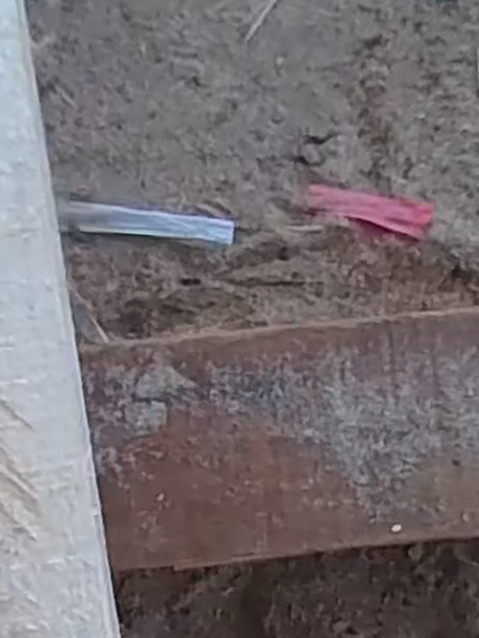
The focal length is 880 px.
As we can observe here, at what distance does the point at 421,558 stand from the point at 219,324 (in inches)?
7.45

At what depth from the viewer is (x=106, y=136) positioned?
573 millimetres

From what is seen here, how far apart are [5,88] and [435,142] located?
0.33 m

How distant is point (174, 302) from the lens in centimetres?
55.6

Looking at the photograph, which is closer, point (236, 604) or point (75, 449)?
point (75, 449)

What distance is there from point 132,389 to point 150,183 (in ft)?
0.51

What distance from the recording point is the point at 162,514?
1.523ft

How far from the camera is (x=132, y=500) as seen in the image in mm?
463

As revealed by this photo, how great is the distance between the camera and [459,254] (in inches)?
21.91

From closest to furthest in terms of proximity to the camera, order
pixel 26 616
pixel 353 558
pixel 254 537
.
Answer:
pixel 26 616, pixel 254 537, pixel 353 558

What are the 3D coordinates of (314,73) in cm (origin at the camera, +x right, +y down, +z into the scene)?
(4.5, -15.1, 58.5)

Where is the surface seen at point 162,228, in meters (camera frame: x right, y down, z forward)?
(-0.049, -0.055, 0.561)

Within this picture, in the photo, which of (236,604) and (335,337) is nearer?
(335,337)

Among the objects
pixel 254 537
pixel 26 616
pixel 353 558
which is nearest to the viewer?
pixel 26 616

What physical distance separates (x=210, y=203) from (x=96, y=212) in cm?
7.2

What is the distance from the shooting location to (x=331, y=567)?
21.27 inches

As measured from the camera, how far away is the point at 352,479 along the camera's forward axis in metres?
0.48

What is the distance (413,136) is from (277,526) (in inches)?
10.28

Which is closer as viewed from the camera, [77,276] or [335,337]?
[335,337]

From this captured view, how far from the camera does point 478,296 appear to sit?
56.5 cm

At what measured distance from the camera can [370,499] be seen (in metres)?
0.48

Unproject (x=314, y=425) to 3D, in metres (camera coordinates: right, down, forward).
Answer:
(0.040, 0.059, 0.480)

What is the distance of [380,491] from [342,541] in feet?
0.11
